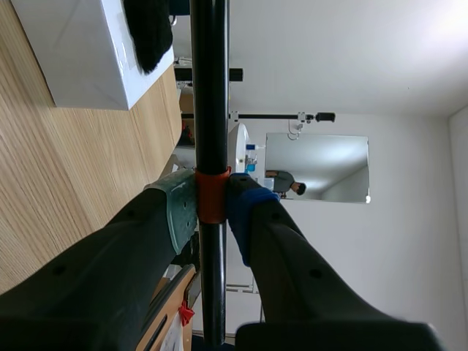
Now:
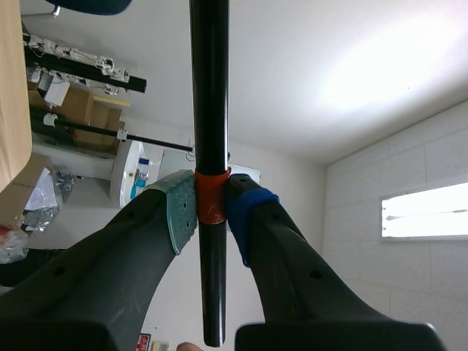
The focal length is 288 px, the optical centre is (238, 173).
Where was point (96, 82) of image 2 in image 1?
hidden
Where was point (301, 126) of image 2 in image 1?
[409, 77]
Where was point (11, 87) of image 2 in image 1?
[167, 74]
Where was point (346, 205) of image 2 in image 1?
out of view
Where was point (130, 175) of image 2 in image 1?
[241, 161]
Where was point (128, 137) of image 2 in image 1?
[240, 116]
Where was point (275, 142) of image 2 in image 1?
[380, 103]
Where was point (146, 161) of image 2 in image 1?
[252, 147]
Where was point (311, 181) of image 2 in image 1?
[430, 138]
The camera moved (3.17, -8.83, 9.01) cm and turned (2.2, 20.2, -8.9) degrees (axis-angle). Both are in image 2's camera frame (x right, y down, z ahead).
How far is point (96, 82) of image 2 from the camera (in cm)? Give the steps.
In image 1: hidden, so can't triangulate
Depth by eye ≈ 166.6 cm
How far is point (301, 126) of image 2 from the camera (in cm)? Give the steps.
In image 1: (409, 77)
Lens distortion: small
Corrected for the turn = (409, 77) rotated by (-2.2, -20.2, 8.9) degrees = (300, 117)
Parallax in y = 117 - 126 = -9 px, too small to triangulate
Depth by eye ≈ 226.4 cm
